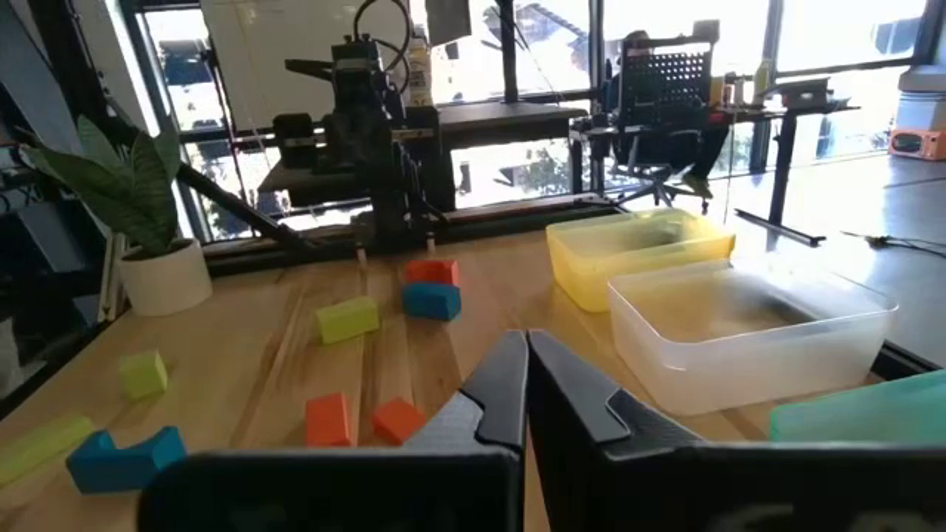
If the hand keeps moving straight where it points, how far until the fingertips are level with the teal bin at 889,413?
About 5.1 inches

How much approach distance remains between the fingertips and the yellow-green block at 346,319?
About 14.0 inches

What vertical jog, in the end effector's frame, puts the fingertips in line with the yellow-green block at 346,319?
6.8 inches down

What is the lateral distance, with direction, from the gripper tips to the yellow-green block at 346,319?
6.1 inches left

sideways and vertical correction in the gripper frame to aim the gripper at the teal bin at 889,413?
8.8 inches right and 4.6 inches down

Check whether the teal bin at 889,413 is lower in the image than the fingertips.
Yes

